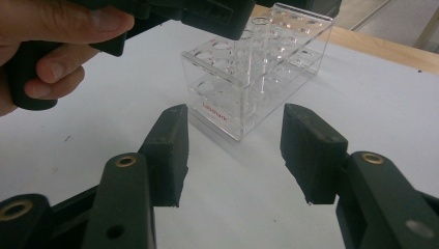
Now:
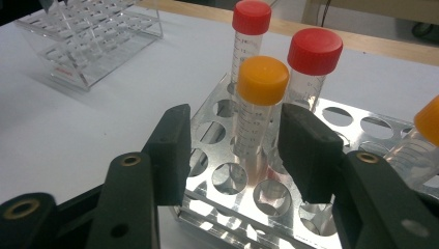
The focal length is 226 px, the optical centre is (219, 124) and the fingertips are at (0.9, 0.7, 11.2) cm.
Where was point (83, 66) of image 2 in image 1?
[246, 114]
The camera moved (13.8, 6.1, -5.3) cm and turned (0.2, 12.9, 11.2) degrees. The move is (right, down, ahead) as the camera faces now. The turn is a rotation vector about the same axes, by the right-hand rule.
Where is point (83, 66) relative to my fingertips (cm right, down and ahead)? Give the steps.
Same point in image 1: (246, 114)
Lens distortion: small
Without the rotation = (246, 114) rotated by (-0.2, -12.9, -11.2) degrees = (193, 115)
Shift in x = 193 - 83 = 110 px
Pixels from centre = 193 - 219 = -26 px
Depth = (focal length · move right - pixels from centre · move ahead) / shift = (226 · 13.8 - (-26) · (-5.3)) / 110 = (3118.8 - 137.8) / 110 = 2981 / 110 = 27.1 cm
Right of the camera ≈ -16.5 cm
Down from the camera ≈ -7.0 cm
Offset = (right, down, depth) - fingertips = (-16.5, -7.0, 27.1) - (0.9, 0.7, 11.2) = (-17.4, -7.7, 15.9) cm
Between the fingers? no
